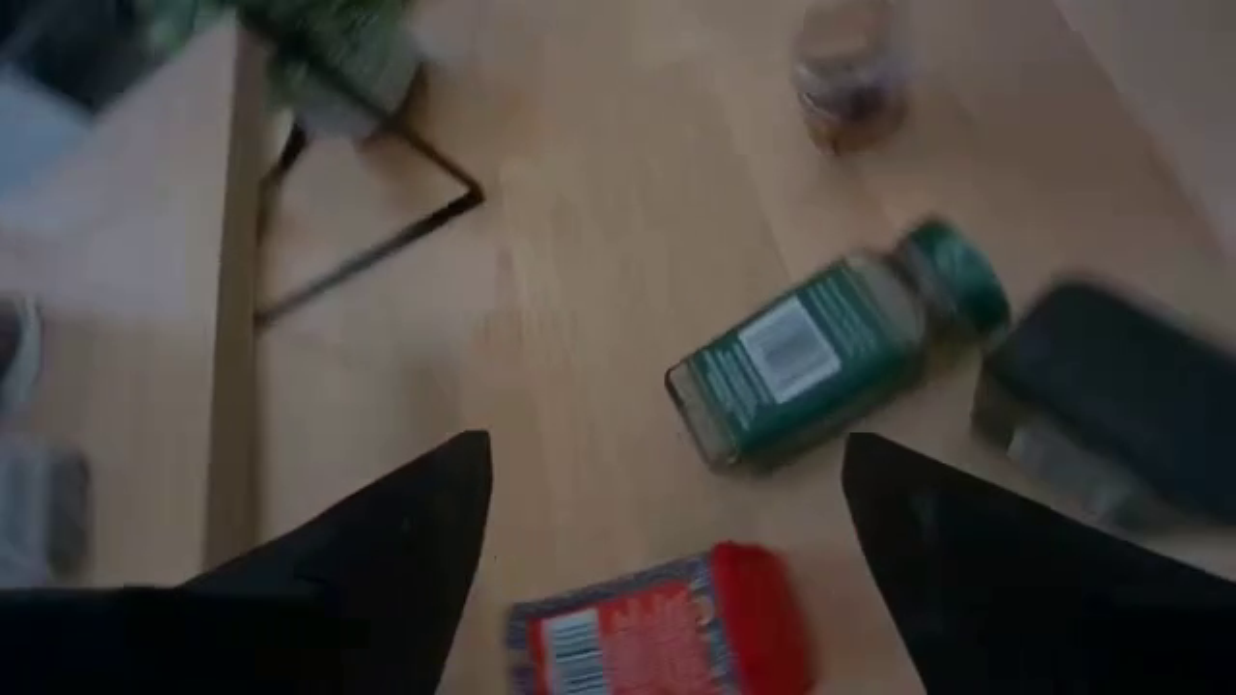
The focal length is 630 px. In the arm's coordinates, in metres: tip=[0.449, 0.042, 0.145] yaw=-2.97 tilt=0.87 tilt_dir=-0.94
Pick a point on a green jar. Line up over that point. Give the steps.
Green jar: pixel (831, 348)
Where the gripper would land: (833, 543)
Offset right in the image: about 0.015 m
Offset up in the image: about 0.053 m
Image right, in the arm's axes = (cos(yaw), sin(yaw)) = (cos(-2.97), sin(-2.97)) = (-0.985, -0.171)
Image up, in the arm's axes = (-sin(yaw), cos(yaw)) = (0.171, -0.985)
Move = offset right * image right + offset up * image up = 0.015 * (-0.985, -0.171) + 0.053 * (0.171, -0.985) = (-0.006, -0.055) m
Goal = tip + move = (0.449, 0.042) + (-0.006, -0.055) = (0.443, -0.013) m
Length of the move = sqrt((-0.006)^2 + (-0.055)^2) = 0.055 m
Lined up before moving (within 0.02 m)? 0.055 >= 0.02, so no
